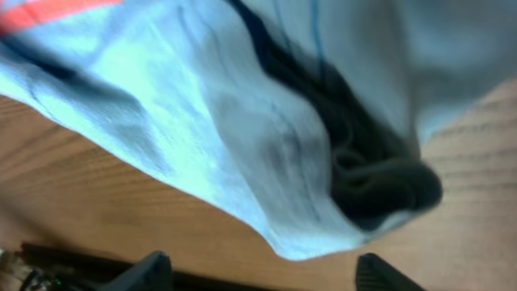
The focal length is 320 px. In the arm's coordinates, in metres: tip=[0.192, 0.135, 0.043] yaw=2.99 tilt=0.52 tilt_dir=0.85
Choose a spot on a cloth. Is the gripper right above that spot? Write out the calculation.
Cloth: at (79, 50)
Going straight down, the gripper lands at: (301, 144)
Gap right in the picture ≈ -0.087 m
Gap up in the picture ≈ 0.029 m
Picture right, in the arm's axes = (cos(yaw), sin(yaw)) = (cos(2.99), sin(2.99)) = (-0.989, 0.151)
Picture up, in the arm's axes = (-sin(yaw), cos(yaw)) = (-0.151, -0.989)
Move = gap right × picture right + gap up × picture up = -0.087 × (-0.989, 0.151) + 0.029 × (-0.151, -0.989) = (0.082, -0.042) m
Goal = tip + move = (0.192, 0.135) + (0.082, -0.042) = (0.274, 0.093) m
Length of the move = √(0.082² + (-0.042)²) = 0.092 m
Lined up (within 0.02 m)? 0.092 ≥ 0.02, so no
